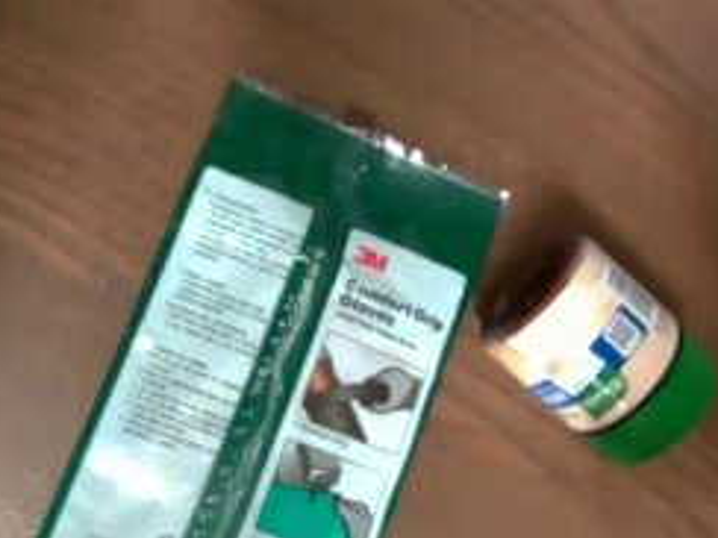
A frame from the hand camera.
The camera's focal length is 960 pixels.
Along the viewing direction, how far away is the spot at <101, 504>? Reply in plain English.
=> I'd estimate 0.399m.
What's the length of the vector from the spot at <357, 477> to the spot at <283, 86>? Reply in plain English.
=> Somewhere around 0.178m.
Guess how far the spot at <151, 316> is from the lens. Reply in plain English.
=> 0.411m from the camera.
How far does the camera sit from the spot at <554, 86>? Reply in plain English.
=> I'd say 0.472m.
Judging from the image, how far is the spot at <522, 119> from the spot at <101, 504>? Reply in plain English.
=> I get 0.260m.
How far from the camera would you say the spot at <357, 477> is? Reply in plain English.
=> Around 0.422m.
